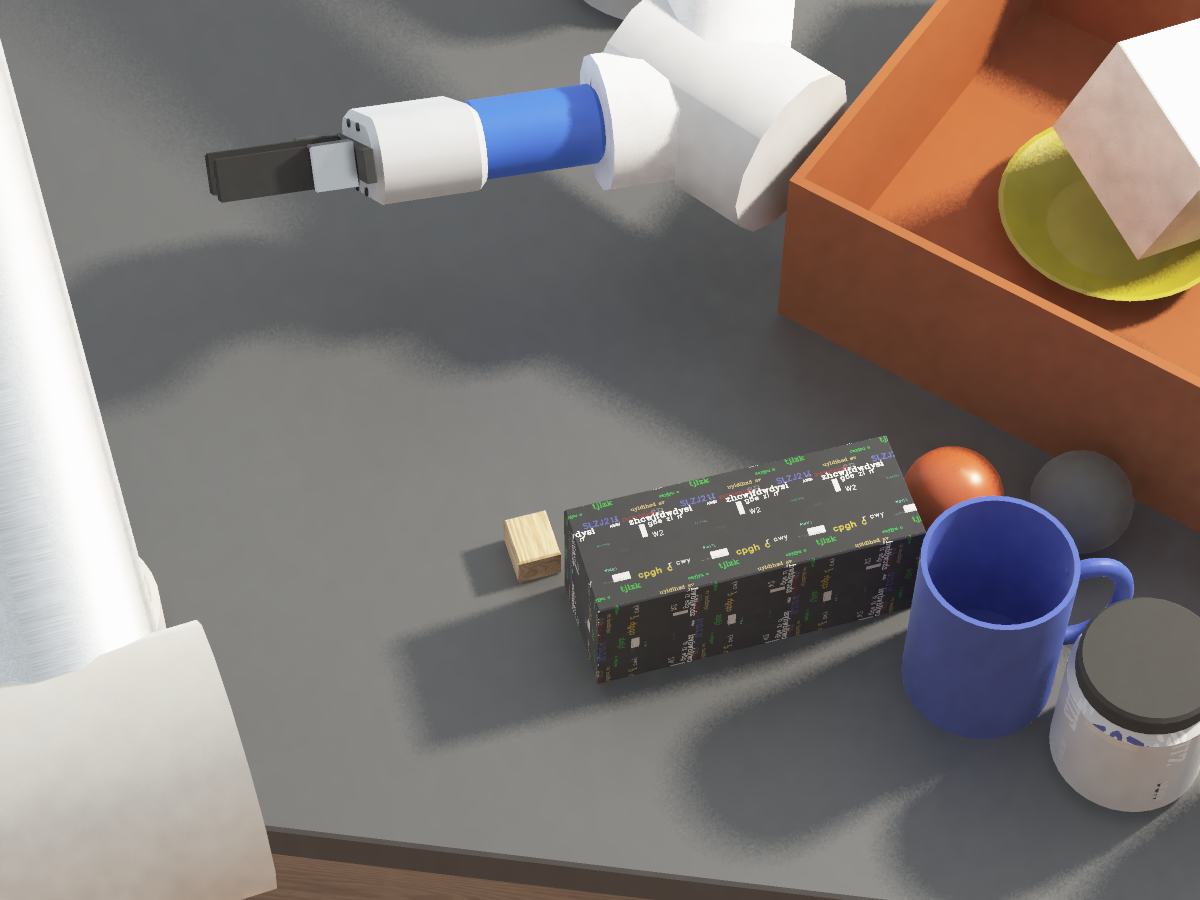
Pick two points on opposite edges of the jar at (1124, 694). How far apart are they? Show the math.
Actual span ~ 11.4 cm
Edge pixels: (1124, 600), (1124, 811)
Apparent span = 811 - 600 = 211 px
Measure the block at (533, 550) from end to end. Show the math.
Actual span ~ 3.5 cm
Edge pixels: (524, 515), (540, 577)
Apparent span = sqrt((540 - 524)**2 + (577 - 515)**2) = 64 px
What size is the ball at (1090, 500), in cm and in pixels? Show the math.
Actual span ~ 5.5 cm
Edge pixels: (1050, 460), (1122, 533)
Apparent span = sqrt((1122 - 1050)**2 + (533 - 460)**2) = 103 px
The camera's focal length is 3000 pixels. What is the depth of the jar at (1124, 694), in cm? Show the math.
Depth = focal length * actual span / apparent span = 3000 * 11.4 / 211 = 162.1 cm
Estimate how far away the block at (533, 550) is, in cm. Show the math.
Depth = focal length * actual span / apparent span = 3000 * 3.5 / 64 = 164.1 cm
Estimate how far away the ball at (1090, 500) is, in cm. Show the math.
Depth = focal length * actual span / apparent span = 3000 * 5.5 / 103 = 160.2 cm
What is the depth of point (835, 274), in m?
1.692
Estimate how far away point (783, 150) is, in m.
1.667
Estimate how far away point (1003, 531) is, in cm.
156.7
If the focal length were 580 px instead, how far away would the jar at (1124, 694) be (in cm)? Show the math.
Depth = focal length * actual span / apparent span = 580 * 11.4 / 211 = 31.3 cm
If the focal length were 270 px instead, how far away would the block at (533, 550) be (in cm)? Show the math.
Depth = focal length * actual span / apparent span = 270 * 3.5 / 64 = 14.8 cm
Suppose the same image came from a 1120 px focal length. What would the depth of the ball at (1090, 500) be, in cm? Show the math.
Depth = focal length * actual span / apparent span = 1120 * 5.5 / 103 = 59.8 cm
